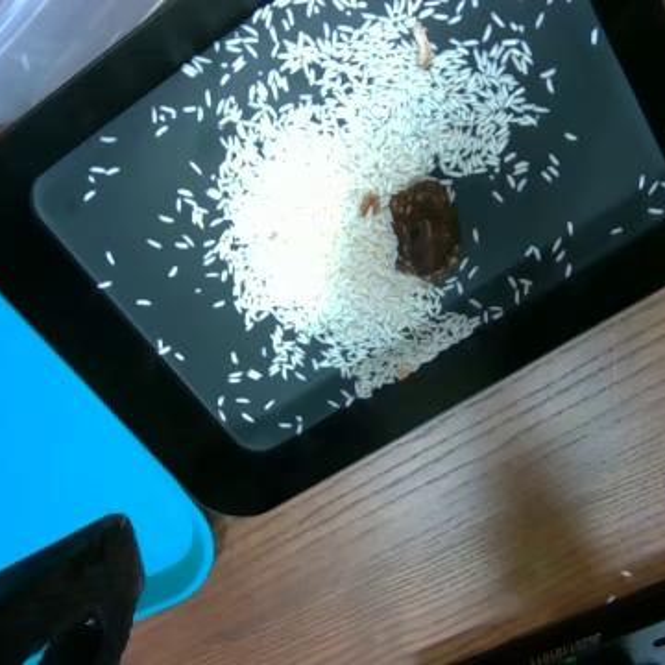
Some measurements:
(1) Compute the depth of the brown scrap at pixel (427, 226) in camera coordinates. (in cm)
Solution: 25.1 cm.
(2) sideways move needed to align with the black tray at pixel (58, 185) in cm?
Solution: Left: 16.1 cm.
(3) find the forward offset of the black tray at pixel (58, 185) from the fingertips along the approach axis
(in cm)
Solution: 19.0 cm.
(4) Work out how much the end effector should move sideways and vertically to point at the brown scrap at pixel (427, 226). (in cm)
Solution: Right: 0.1 cm / up: 0.6 cm.
